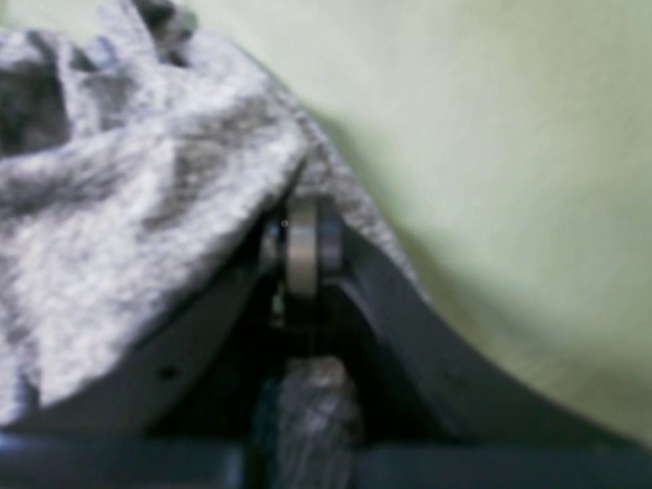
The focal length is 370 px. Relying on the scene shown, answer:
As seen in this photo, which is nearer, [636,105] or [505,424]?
[505,424]

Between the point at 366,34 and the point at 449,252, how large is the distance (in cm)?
7.6

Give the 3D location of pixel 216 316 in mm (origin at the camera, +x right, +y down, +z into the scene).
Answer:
(-21, 14, 71)

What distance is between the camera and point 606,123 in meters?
0.087

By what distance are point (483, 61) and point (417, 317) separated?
0.075 meters

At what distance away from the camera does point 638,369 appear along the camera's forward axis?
77mm

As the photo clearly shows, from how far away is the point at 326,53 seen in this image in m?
0.126

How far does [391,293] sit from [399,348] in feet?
0.052

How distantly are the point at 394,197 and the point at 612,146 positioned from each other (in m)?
0.050

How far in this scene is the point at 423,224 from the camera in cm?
10.2

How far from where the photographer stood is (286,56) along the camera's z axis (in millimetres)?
133

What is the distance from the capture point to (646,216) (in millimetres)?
81

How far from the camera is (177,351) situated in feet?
0.203

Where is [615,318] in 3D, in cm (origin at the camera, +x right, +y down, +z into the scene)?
(6.1, 1.6, 8.0)

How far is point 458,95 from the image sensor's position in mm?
104

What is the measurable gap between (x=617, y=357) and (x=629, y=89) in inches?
2.35

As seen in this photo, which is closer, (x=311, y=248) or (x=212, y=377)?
(x=212, y=377)

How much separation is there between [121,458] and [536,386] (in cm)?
8.3

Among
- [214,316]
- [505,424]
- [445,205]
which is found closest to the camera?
[505,424]

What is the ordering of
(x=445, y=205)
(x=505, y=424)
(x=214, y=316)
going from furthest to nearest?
(x=445, y=205) → (x=214, y=316) → (x=505, y=424)

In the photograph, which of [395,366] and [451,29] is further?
[451,29]

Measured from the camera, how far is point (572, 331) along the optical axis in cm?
8.3

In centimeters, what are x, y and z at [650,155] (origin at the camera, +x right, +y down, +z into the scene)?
(7.0, -1.9, 8.3)
